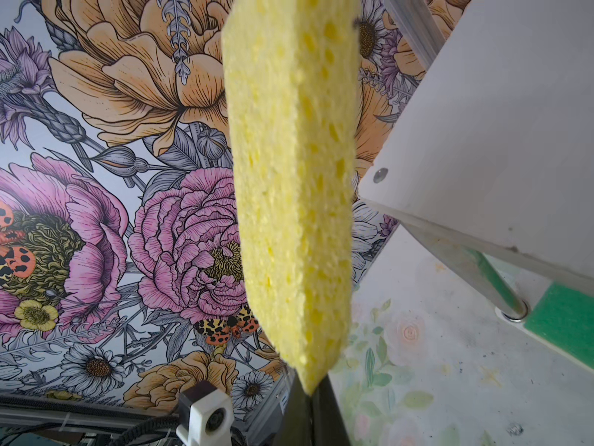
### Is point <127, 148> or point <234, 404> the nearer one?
Point <127, 148>.

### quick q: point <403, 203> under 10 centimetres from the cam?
Nope.

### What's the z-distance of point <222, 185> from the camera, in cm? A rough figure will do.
50 centimetres.

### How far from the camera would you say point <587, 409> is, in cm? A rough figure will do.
25 centimetres.

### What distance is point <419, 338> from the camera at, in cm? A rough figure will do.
44 centimetres.

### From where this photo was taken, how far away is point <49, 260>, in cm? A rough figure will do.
45 centimetres.

